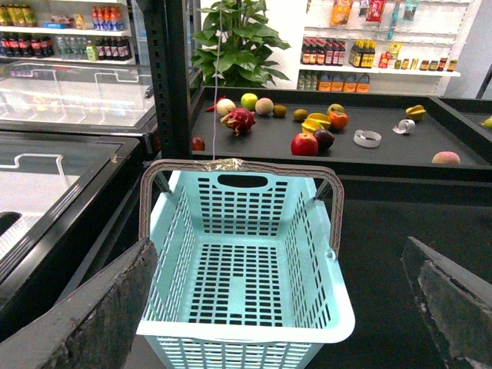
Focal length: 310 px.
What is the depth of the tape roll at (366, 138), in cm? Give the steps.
True size ≈ 10.4 cm
Opposite edges: (353, 137), (379, 140)
Apparent size = √((379 − 353)² + (140 − 137)²) = 26 px
Distance = focal length × true size ÷ apparent size = 310 × 10.4 ÷ 26 = 124.0 cm
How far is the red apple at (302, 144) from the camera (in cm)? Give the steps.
True size ≈ 9.6 cm
Opposite edges: (290, 144), (317, 144)
Apparent size = 317 − 290 = 27 px
Distance = focal length × true size ÷ apparent size = 310 × 9.6 ÷ 27 = 110.2 cm
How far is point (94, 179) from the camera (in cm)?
68.1
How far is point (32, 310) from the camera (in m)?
0.457
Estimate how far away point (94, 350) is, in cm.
6.9
